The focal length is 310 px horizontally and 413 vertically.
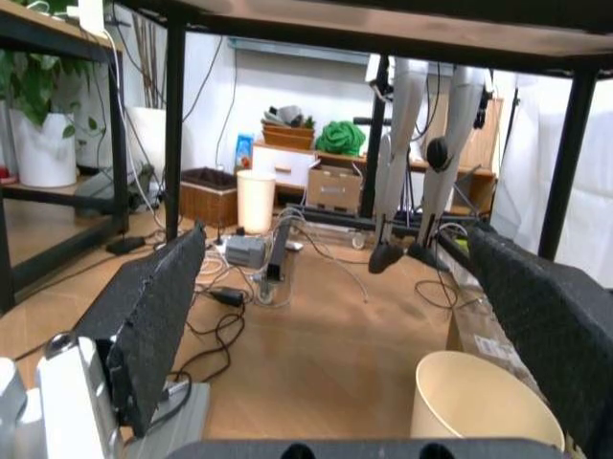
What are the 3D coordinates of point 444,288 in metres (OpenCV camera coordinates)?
(0.735, 0.222, 1.634)

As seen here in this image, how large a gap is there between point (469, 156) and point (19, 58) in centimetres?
314.3

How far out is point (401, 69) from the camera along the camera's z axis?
1.013 m

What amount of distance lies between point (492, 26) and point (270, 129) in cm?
185.6

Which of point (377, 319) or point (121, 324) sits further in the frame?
point (377, 319)

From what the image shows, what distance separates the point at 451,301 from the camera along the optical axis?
59.15 inches

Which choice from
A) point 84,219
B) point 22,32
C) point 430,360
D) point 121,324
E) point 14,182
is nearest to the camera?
point 121,324

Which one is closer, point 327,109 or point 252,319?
point 252,319

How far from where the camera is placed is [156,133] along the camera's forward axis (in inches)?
87.87

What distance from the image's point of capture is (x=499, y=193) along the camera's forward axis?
90.71 inches

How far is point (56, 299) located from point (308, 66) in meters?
2.041

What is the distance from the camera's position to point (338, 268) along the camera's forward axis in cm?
168.2

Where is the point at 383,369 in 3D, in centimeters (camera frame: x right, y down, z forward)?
(26.2, 34.6, 103.9)

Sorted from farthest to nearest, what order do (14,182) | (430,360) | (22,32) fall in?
1. (14,182)
2. (22,32)
3. (430,360)

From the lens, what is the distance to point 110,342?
71 mm

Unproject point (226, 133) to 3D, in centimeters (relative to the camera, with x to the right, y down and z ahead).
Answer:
(-67.1, -63.1, 264.3)

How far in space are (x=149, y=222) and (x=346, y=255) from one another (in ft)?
3.991

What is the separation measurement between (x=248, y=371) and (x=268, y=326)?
223mm

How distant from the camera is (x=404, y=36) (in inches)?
31.91

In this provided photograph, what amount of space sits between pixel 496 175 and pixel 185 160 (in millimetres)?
2520

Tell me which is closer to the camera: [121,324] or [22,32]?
[121,324]

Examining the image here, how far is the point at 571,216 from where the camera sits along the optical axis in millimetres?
1606

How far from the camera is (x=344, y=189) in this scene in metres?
2.147
